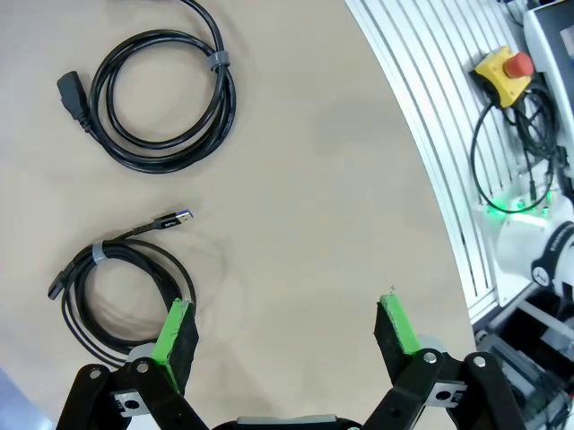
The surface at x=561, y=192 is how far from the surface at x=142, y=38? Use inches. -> approximately 30.6 in
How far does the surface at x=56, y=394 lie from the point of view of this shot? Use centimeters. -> approximately 30.5 cm
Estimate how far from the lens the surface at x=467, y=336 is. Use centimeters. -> approximately 38.3 cm
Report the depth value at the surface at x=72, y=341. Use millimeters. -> approximately 293 mm
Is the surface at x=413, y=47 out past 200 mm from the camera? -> yes
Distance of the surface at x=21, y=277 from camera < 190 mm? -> no
